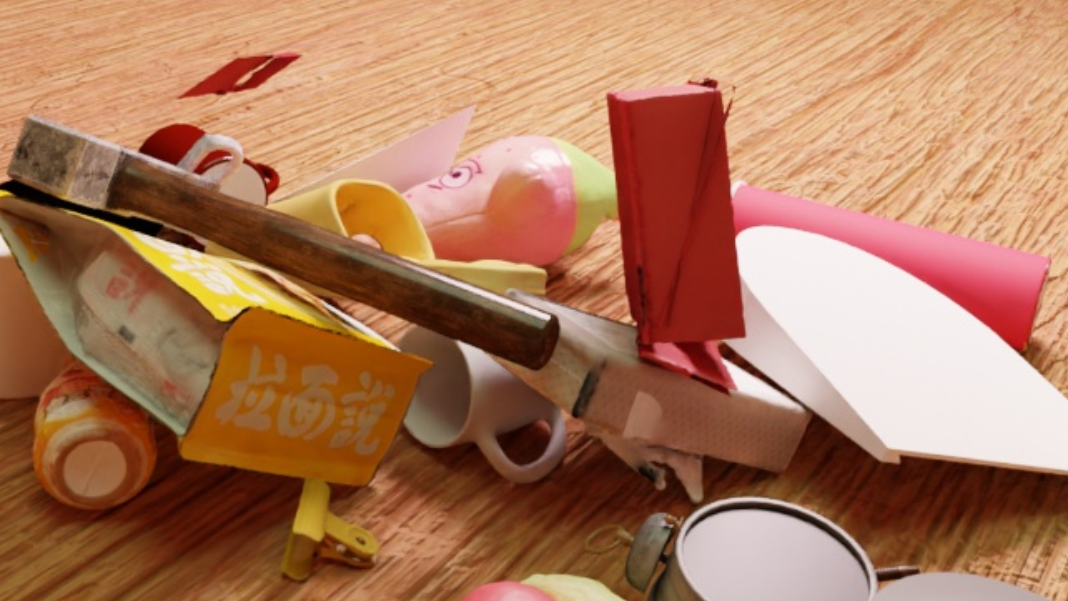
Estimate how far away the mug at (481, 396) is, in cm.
87.5
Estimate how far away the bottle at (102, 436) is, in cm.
81.3
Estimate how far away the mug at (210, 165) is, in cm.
113.9
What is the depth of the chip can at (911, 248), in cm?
109.0
